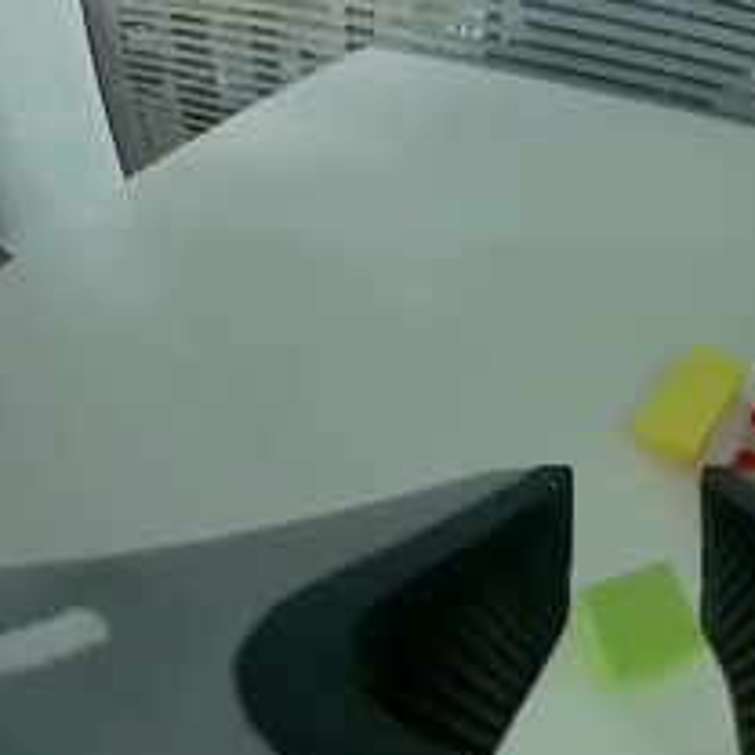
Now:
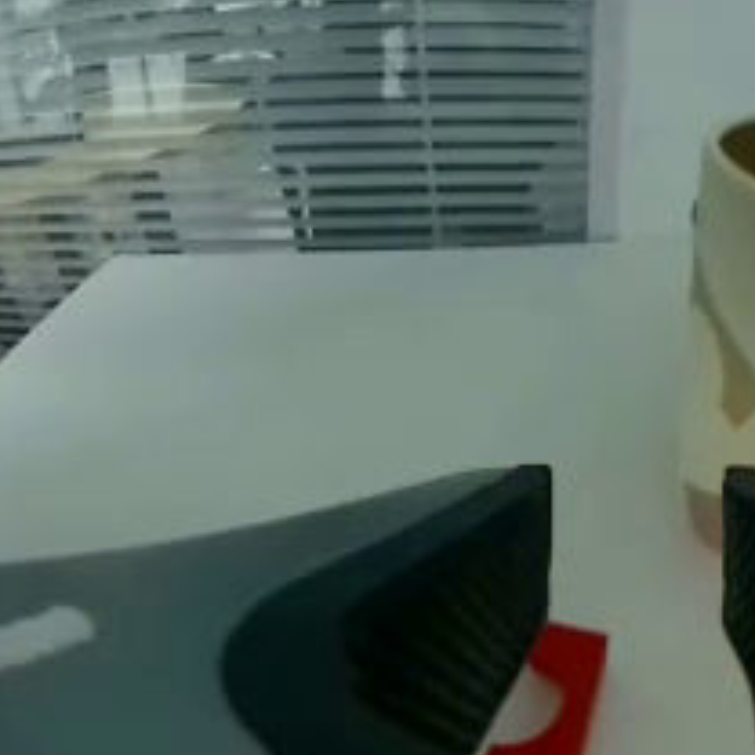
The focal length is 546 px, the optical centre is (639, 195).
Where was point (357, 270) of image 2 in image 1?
[569, 125]
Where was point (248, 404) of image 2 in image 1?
[480, 206]
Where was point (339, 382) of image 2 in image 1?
[565, 205]
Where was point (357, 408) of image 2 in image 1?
[583, 227]
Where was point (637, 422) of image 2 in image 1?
out of view
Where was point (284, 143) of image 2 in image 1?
[519, 2]
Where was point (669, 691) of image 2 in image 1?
out of view
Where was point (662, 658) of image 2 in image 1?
out of view
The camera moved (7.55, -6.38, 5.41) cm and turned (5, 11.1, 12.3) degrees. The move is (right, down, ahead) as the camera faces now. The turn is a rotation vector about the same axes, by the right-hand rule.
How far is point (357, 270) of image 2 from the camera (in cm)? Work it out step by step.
Match in image 1: (569, 125)
Lens distortion: too large to triangulate
Depth ≈ 46.2 cm
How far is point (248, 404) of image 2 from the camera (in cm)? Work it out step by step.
Match in image 1: (480, 206)
Lens distortion: too large to triangulate
Depth ≈ 30.0 cm
